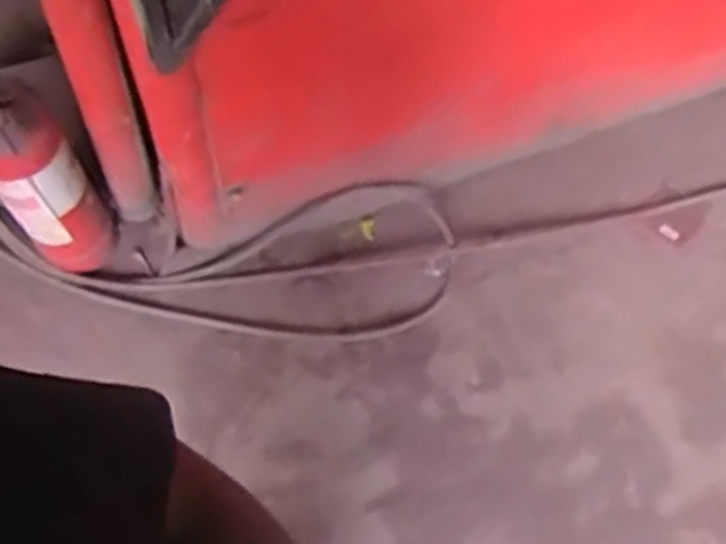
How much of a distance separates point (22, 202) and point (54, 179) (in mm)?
62

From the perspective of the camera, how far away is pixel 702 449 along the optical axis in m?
1.566

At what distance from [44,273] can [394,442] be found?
2.304 ft

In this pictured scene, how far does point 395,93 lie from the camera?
143.7 centimetres

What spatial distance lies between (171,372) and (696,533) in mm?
950

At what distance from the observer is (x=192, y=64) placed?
4.253 ft

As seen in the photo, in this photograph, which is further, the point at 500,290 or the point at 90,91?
the point at 500,290

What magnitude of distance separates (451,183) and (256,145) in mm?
471

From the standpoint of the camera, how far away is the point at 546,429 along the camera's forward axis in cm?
161.1

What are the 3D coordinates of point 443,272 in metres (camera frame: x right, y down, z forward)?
(0.150, 0.000, 1.683)

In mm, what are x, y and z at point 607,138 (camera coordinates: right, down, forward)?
(490, -268, 1808)

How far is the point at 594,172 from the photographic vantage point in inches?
70.18

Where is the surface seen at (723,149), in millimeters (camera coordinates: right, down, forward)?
(738, -250, 1833)

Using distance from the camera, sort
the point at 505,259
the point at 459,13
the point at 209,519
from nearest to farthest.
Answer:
1. the point at 209,519
2. the point at 459,13
3. the point at 505,259

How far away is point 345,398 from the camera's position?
64.02 inches

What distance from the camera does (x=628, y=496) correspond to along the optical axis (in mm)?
1516

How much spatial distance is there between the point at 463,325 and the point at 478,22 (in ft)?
1.846

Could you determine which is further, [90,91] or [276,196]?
[276,196]

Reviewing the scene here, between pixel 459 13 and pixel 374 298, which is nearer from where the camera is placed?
pixel 459 13

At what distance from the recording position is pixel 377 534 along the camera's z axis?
4.921 ft

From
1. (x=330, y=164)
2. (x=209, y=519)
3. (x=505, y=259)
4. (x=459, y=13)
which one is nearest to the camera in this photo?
(x=209, y=519)

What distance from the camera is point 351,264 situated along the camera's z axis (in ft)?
5.495

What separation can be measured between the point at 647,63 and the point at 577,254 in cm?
37.7
